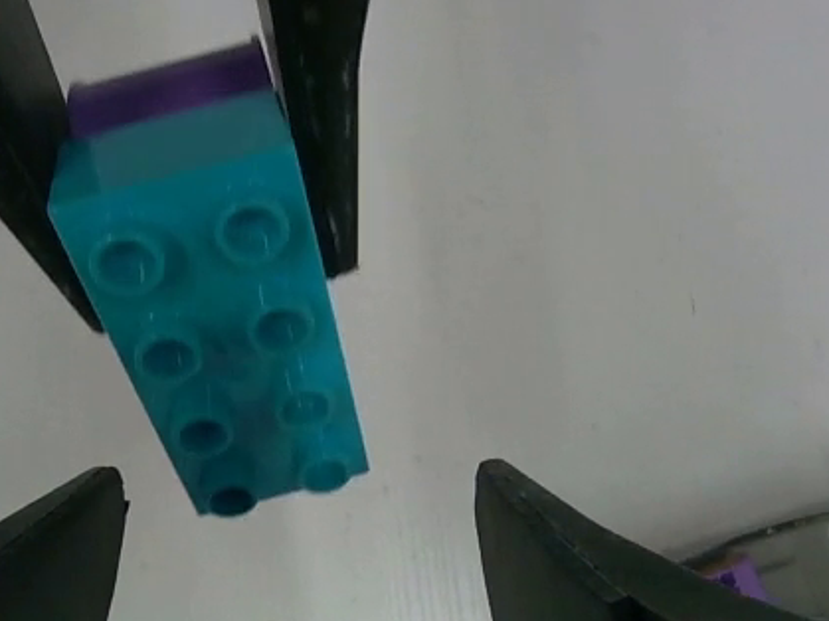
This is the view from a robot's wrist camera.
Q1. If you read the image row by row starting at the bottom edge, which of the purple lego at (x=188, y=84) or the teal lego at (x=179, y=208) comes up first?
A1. the teal lego

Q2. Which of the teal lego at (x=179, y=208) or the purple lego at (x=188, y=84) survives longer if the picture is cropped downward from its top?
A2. the teal lego

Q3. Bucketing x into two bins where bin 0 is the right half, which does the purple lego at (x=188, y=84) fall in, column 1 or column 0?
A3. column 1

